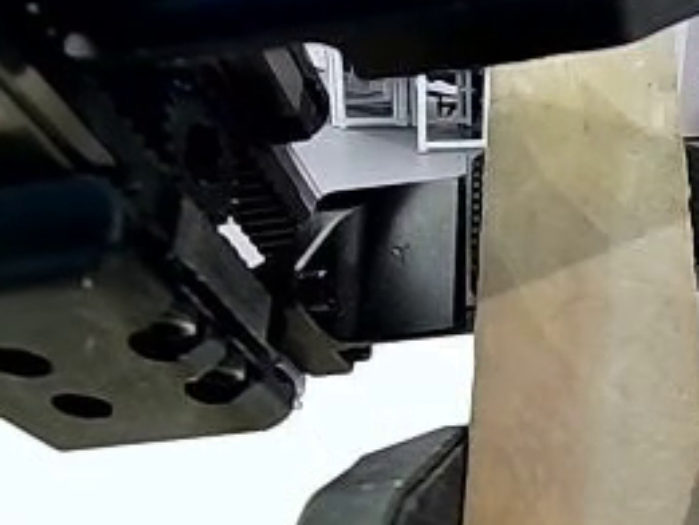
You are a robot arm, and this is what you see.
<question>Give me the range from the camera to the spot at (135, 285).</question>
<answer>10.3 cm</answer>
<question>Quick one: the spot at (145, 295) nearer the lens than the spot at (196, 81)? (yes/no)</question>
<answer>yes</answer>
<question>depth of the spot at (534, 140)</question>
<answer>11.5 cm</answer>
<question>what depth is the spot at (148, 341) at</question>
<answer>11.1 cm</answer>
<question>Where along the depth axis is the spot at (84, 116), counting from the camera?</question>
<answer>10.2 cm</answer>
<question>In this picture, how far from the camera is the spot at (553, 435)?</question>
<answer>8.9 cm</answer>
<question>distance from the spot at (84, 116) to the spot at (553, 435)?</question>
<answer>6.1 cm</answer>
